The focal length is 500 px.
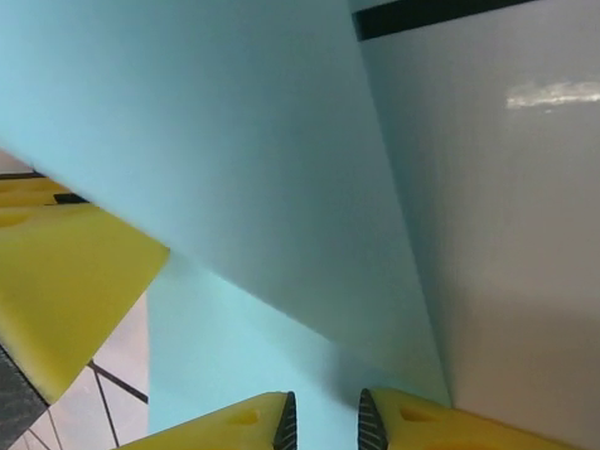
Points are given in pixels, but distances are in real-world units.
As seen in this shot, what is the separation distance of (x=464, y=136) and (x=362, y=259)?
0.091 ft

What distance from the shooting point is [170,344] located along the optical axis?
0.481 ft

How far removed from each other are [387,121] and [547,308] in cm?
3.3

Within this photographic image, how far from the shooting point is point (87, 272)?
10.1cm

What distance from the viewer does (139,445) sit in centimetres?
7.0

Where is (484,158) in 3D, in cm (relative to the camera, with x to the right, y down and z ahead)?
(2.4, -0.9, 6.3)

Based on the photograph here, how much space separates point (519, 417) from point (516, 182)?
3.5 cm

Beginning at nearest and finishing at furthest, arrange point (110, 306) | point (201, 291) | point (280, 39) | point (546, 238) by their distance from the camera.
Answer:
point (546, 238), point (280, 39), point (110, 306), point (201, 291)

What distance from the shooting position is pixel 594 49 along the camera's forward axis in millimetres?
51

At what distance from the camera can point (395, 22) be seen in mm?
66

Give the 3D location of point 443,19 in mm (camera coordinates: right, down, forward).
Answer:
(18, -26, 62)

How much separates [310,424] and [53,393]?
5.2 cm

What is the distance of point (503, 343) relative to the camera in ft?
0.23

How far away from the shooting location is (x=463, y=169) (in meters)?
0.07

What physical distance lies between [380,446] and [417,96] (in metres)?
0.05

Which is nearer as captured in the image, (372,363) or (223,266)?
(372,363)

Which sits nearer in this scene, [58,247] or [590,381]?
[590,381]

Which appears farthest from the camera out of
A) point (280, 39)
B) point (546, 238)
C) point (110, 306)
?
point (110, 306)

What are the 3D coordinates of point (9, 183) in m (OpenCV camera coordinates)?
(-0.076, -0.011, 0.132)

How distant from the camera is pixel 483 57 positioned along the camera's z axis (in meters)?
0.06

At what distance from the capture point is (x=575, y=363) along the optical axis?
0.204 feet

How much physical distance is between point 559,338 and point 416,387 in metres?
0.03

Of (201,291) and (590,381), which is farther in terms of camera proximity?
(201,291)
